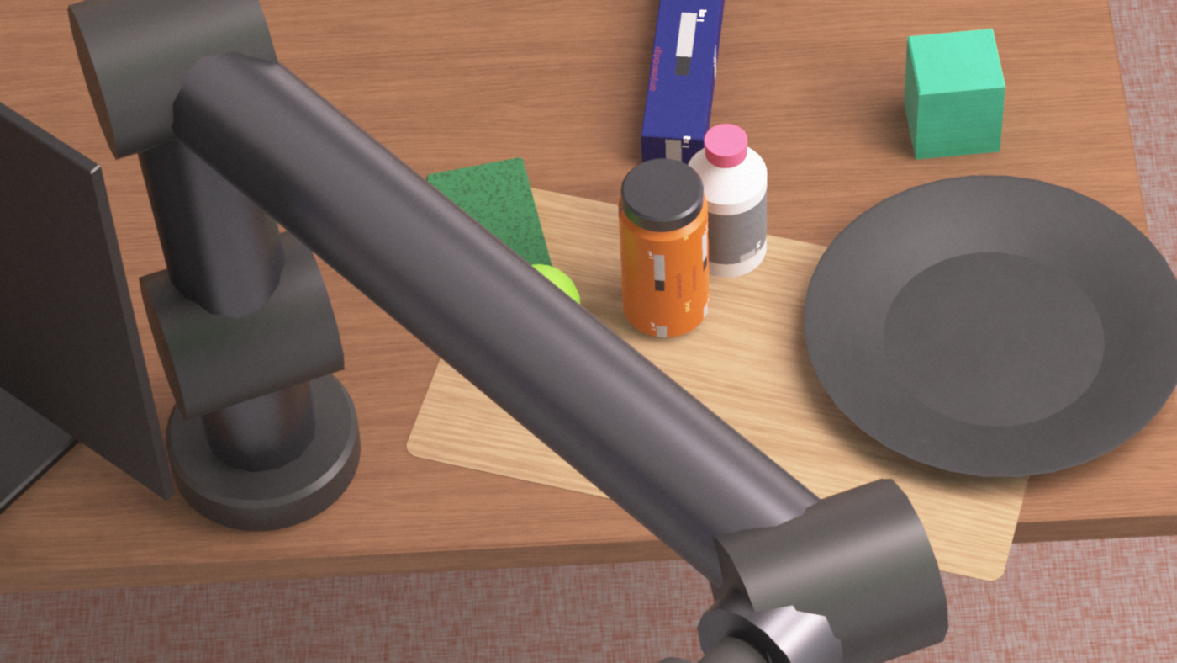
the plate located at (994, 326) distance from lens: 8 feet
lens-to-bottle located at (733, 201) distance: 8 feet
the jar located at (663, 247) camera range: 8 feet
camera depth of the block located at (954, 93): 8 feet
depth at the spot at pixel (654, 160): 8 feet
